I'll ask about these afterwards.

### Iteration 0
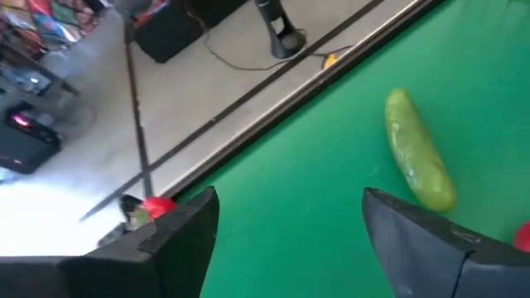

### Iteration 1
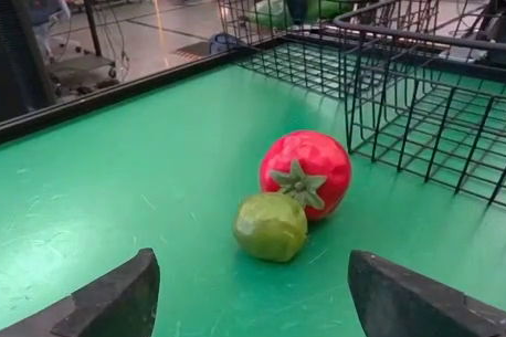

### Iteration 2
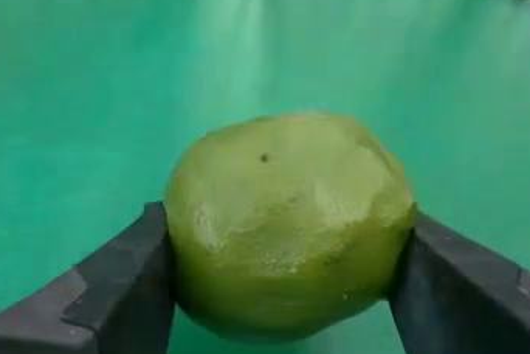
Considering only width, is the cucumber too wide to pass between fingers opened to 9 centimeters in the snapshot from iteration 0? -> No
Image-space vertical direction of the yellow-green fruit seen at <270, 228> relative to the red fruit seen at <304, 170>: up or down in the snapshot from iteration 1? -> down
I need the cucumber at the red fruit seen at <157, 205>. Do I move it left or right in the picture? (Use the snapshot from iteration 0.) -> left
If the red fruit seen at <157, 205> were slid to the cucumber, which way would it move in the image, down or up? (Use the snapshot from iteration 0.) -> up
